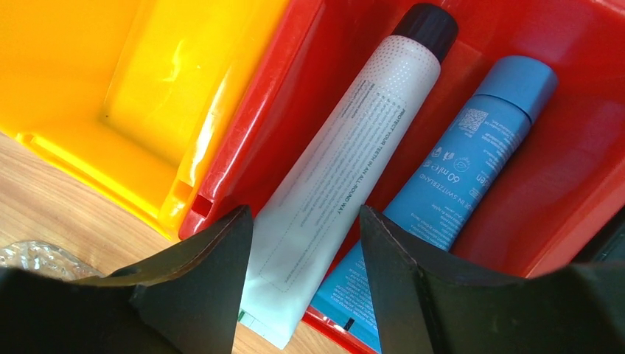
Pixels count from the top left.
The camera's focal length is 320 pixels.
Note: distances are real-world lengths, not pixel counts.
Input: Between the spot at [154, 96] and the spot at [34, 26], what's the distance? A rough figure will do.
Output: 0.06 metres or so.
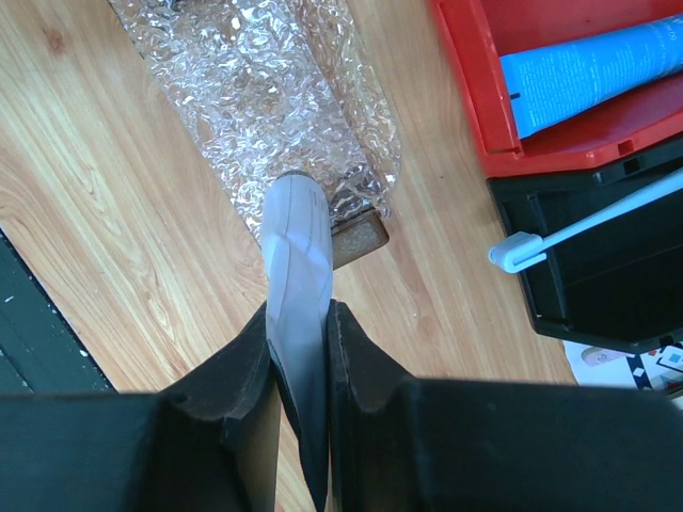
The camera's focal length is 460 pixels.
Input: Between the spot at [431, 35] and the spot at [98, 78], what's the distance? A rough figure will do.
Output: 0.22 metres or so.
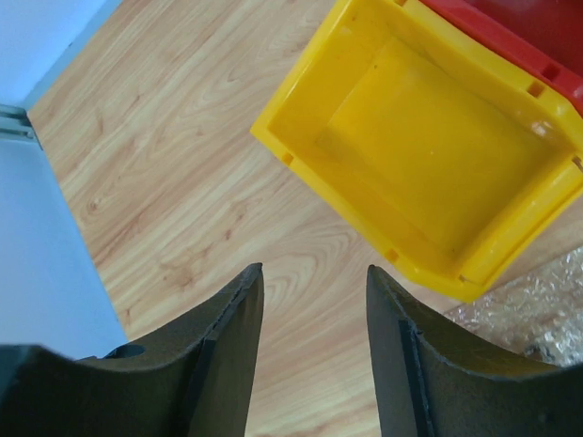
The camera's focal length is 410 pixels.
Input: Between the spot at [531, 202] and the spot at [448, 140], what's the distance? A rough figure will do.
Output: 0.08 metres or so.
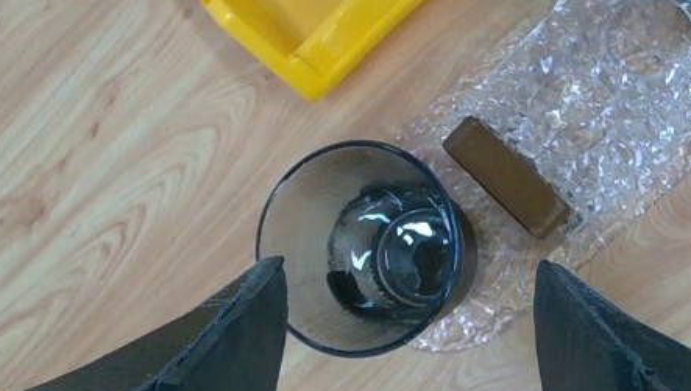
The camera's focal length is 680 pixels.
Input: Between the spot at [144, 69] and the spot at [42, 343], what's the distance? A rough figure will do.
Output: 0.19 metres or so.
